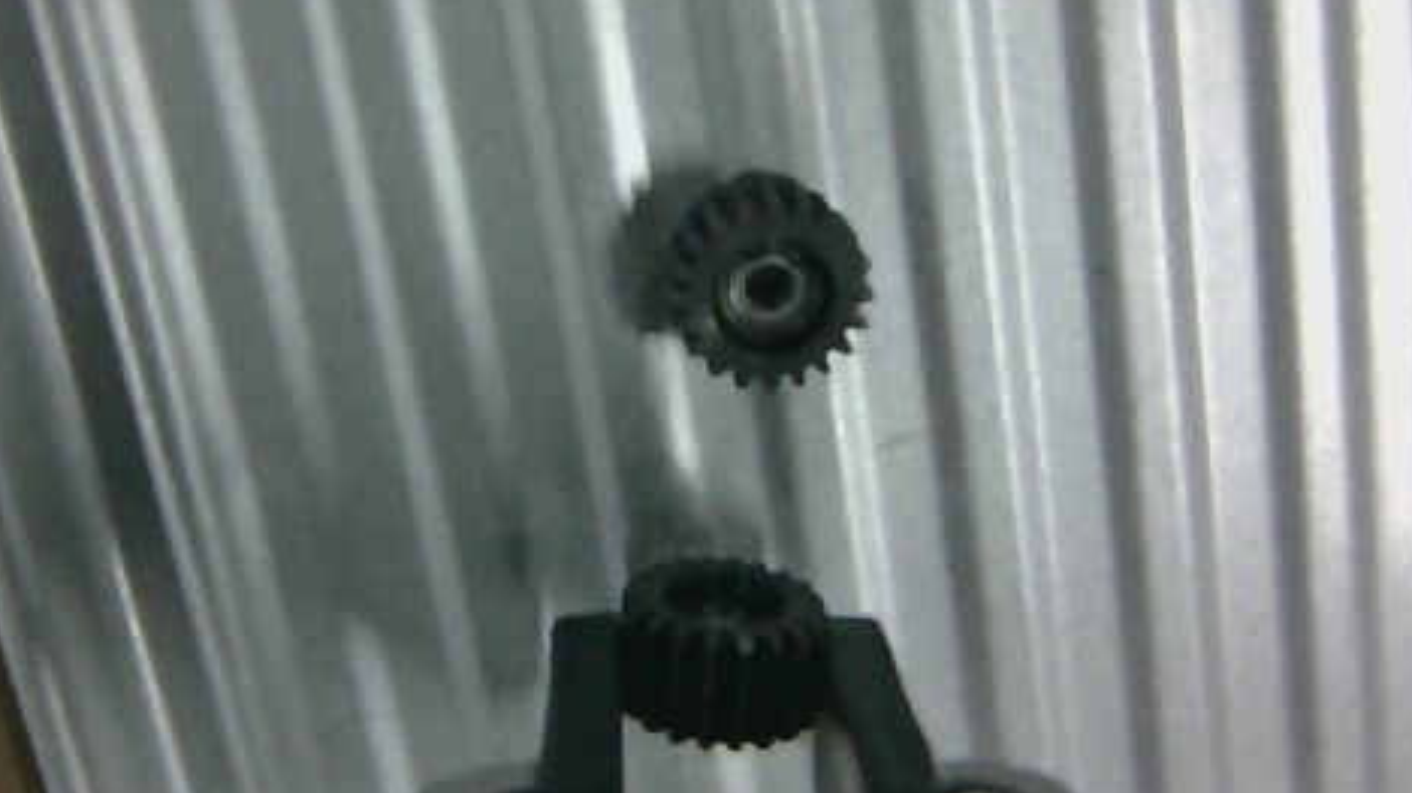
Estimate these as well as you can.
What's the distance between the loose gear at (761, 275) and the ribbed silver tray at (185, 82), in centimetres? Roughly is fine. 6 cm
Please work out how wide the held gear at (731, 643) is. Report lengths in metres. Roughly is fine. 0.02 m
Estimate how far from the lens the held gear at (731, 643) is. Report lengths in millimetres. 139 mm
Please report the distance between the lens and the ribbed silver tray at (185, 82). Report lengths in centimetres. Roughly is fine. 15 cm
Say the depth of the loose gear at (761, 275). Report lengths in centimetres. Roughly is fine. 15 cm
